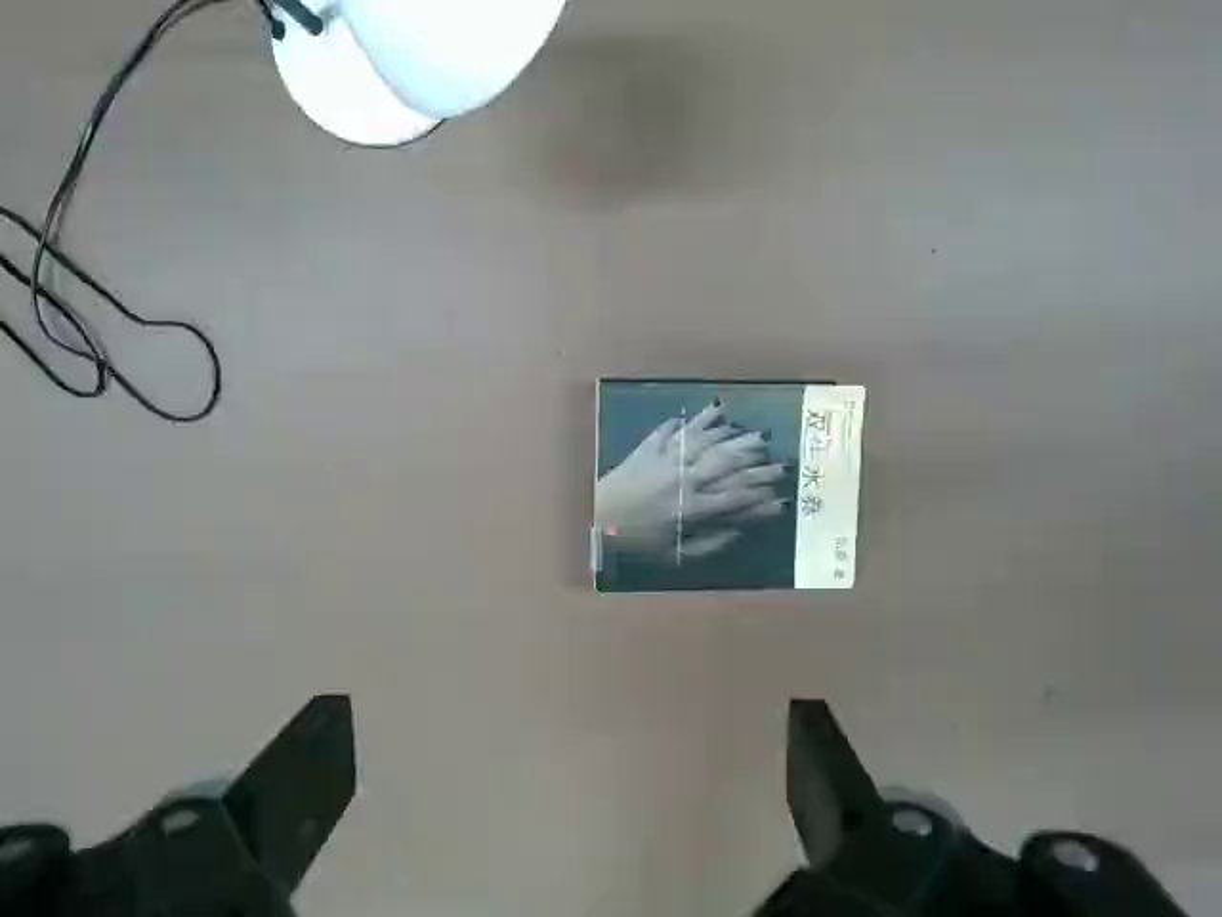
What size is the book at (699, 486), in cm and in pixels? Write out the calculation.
Physical size ≈ 20.9 cm
Edge pixels: (597, 485), (859, 489)
Size in pixels = √((859 - 597)² + (489 - 485)²) = 262 px
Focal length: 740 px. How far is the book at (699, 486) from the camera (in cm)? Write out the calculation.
Depth = focal length · physical size / size in pixels = 740 · 20.9 / 262 = 59.0 cm
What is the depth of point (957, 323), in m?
0.583
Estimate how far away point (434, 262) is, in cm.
56.4
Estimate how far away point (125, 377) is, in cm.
57.4
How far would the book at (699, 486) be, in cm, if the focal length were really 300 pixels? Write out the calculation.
Depth = focal length · physical size / size in pixels = 300 · 20.9 / 262 = 23.9 cm
